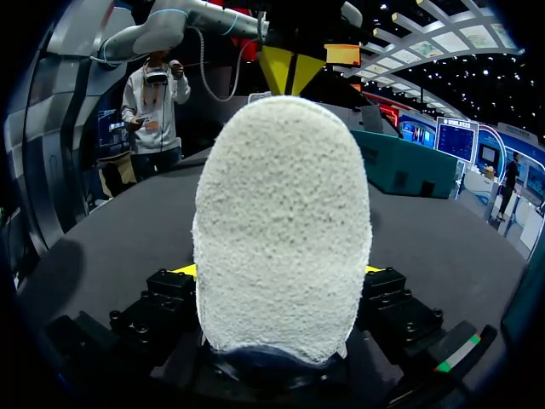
Which of the point at x=404, y=192 and the point at x=303, y=181 is the camera farther from? -> The point at x=404, y=192
From this vantage point, how far off is the point at x=379, y=95? A rough figure will do. -> Roughly 516 centimeters
the depth at the point at x=400, y=282? A rough figure will do. -> Roughly 6 centimeters
Depth estimate for the point at x=395, y=151, please. A rough figure will do. -> Roughly 35 centimeters
How far from the camera would you say the point at x=232, y=72 is? A rough figure will do. -> Roughly 215 centimeters
Work out how far the point at x=391, y=115 is from the camera's viewpoint. A rough figure will do. -> Roughly 532 centimeters
If you measured straight from the point at x=232, y=72 to the point at x=395, y=151 with a ruler, what would you get? A rough figure will do. -> Roughly 265 centimeters
Straight-line distance, the point at x=303, y=181 to the point at x=404, y=192? A rough figure will do. -> Roughly 46 centimeters
